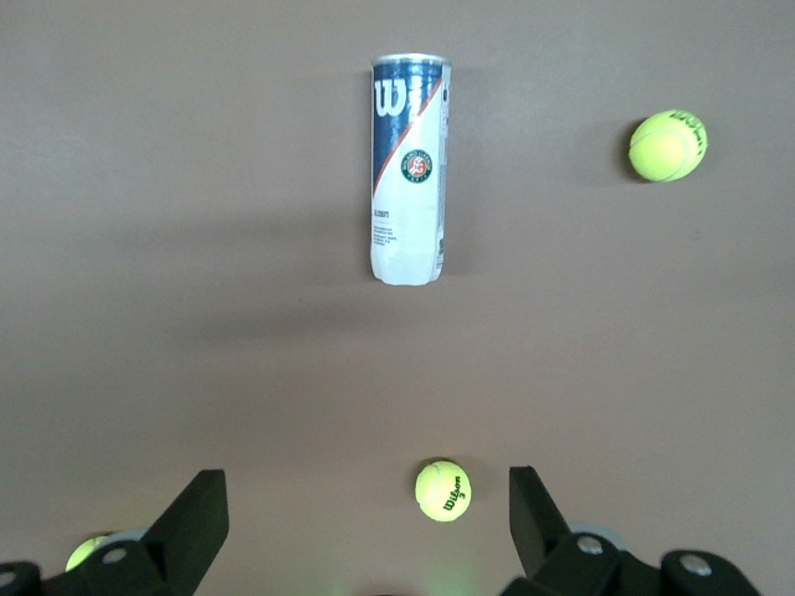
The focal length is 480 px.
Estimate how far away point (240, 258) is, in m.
0.537
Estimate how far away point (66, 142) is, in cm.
50.0
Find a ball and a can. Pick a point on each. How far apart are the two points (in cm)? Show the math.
Ball: at (668, 143), depth ≈ 45.1 cm
Can: at (410, 81), depth ≈ 41.9 cm
Gap in the image plane ≈ 24.9 cm
Depth gap = 45.1 − 41.9 = 3.2 cm
Total distance = √(gap in the image plane² + depth gap²) = √(24.9² + 3.2²) = 25.1 cm
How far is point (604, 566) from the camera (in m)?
0.097
